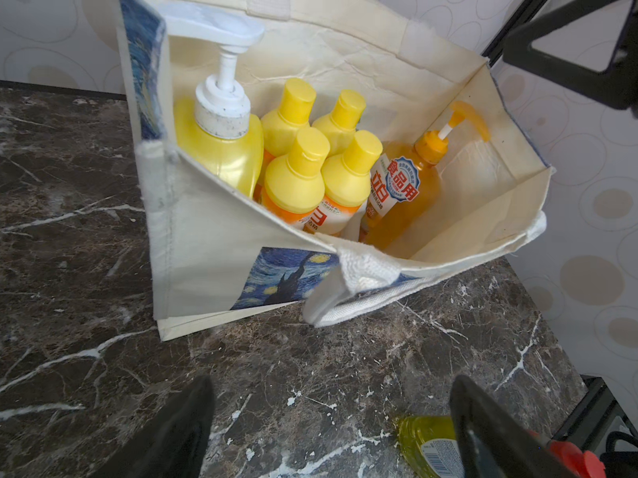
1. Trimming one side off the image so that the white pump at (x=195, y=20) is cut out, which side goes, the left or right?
Left
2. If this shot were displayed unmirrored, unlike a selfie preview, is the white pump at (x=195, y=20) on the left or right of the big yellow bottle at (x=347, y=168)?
Left
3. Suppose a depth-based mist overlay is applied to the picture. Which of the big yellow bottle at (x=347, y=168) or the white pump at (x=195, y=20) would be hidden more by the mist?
The big yellow bottle
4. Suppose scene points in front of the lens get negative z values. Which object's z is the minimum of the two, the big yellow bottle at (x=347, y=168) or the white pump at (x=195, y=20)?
The big yellow bottle
